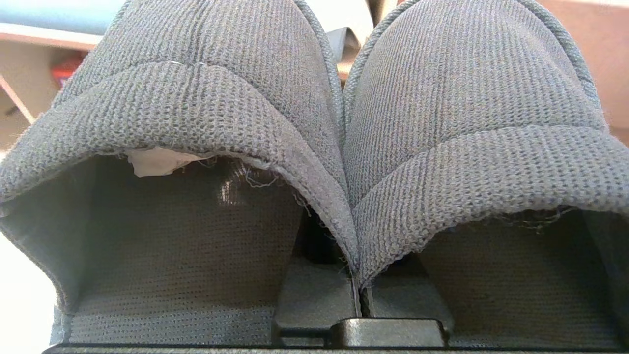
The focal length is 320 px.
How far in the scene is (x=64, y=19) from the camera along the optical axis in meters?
0.598

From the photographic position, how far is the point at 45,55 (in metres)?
0.727
